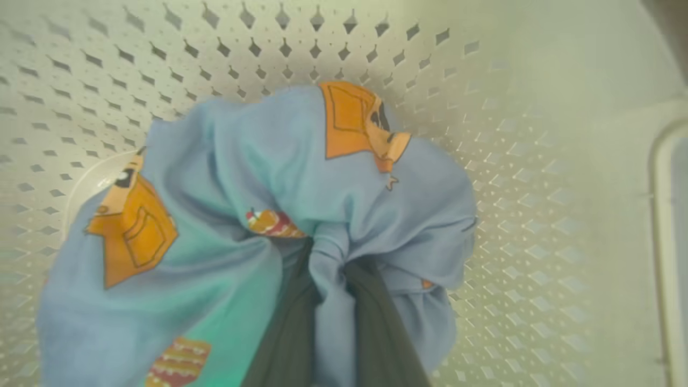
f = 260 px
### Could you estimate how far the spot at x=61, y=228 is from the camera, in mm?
131 mm

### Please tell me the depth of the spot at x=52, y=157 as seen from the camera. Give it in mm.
111 mm

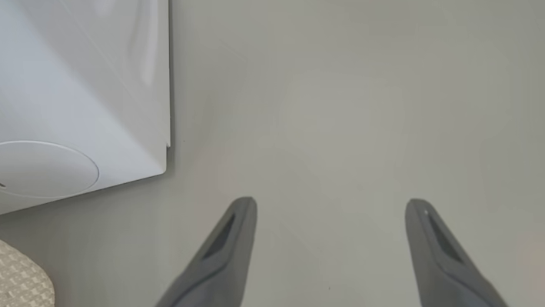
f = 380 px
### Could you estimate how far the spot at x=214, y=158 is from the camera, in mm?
440 mm

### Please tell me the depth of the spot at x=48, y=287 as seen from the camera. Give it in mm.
376 mm

